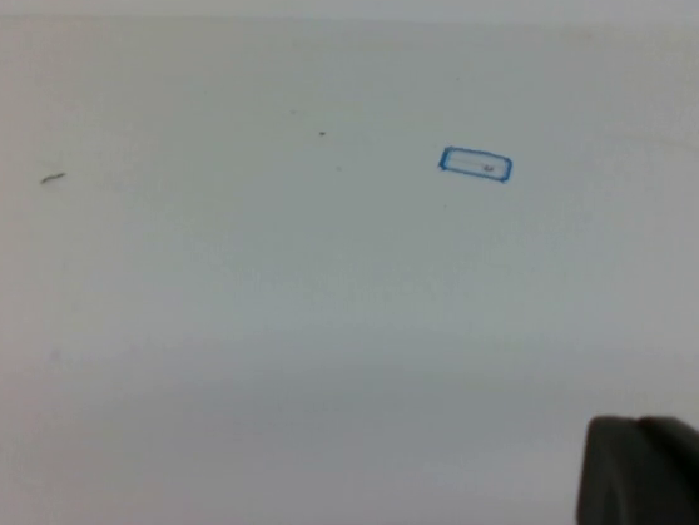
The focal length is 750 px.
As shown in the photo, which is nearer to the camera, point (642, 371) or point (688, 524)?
point (688, 524)

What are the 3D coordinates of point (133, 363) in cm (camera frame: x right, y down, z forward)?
(-8.6, 4.1, 30.1)

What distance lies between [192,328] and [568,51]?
0.306 metres

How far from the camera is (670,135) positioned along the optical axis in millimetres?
415

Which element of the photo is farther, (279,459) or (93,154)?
(93,154)

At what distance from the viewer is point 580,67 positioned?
0.467 m

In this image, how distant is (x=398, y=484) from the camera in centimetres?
26.1

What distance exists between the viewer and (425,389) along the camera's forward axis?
0.954 ft

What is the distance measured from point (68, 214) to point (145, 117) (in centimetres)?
9.2

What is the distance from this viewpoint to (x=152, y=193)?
1.260 feet

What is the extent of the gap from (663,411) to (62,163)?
312mm

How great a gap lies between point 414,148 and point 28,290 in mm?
205

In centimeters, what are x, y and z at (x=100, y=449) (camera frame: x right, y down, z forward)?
(-8.9, 6.7, 27.1)

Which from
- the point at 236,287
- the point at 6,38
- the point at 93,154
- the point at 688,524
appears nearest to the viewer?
the point at 688,524

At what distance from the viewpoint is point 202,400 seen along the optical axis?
0.289 metres

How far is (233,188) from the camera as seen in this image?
388mm

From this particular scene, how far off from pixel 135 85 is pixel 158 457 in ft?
0.876

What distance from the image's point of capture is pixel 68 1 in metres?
0.517

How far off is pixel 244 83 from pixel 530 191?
0.624 ft

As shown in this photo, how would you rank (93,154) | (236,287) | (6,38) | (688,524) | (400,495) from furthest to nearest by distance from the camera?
1. (6,38)
2. (93,154)
3. (236,287)
4. (400,495)
5. (688,524)

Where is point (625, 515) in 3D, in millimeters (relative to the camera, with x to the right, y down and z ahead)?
(33, 30, 91)

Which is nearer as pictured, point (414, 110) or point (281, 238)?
point (281, 238)

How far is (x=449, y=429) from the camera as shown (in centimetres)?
27.7
